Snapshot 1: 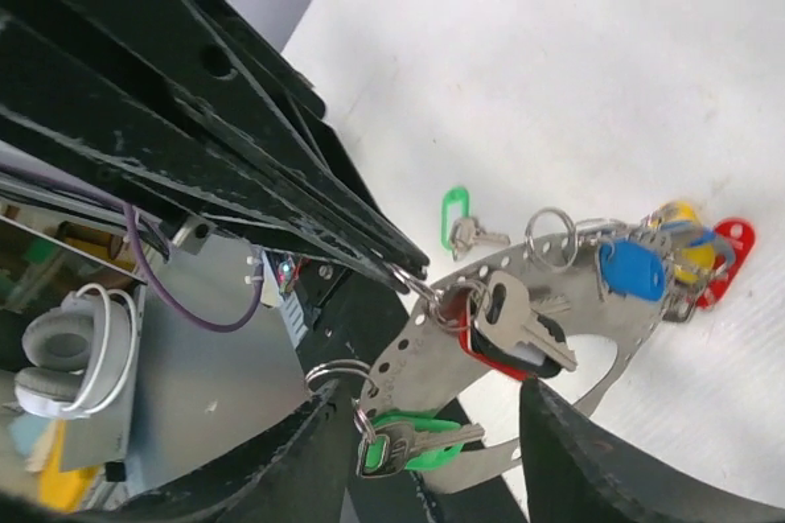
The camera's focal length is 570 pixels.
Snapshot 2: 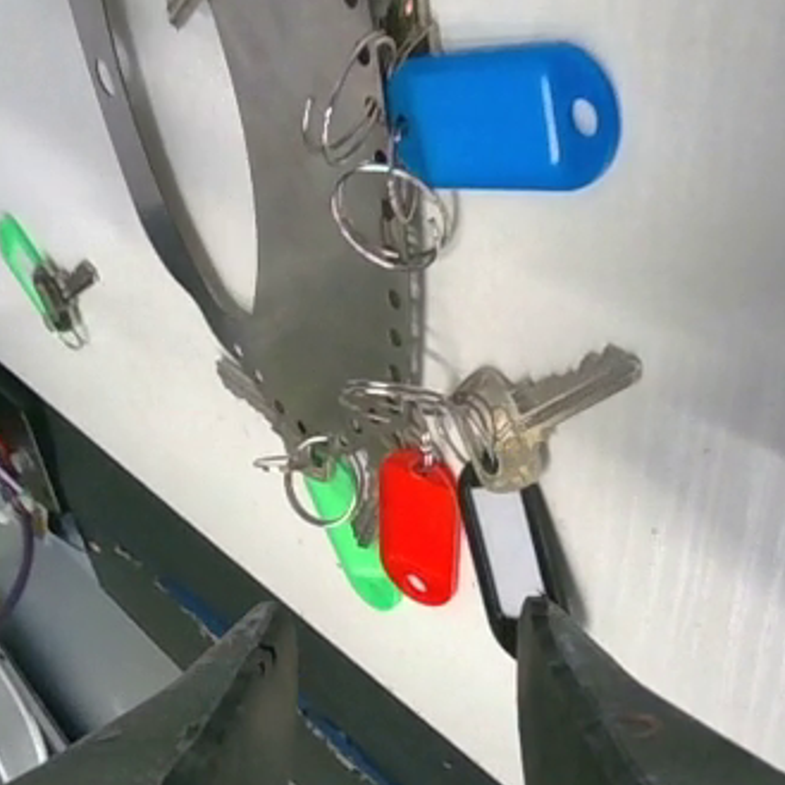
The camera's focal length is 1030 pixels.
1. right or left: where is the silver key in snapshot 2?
right
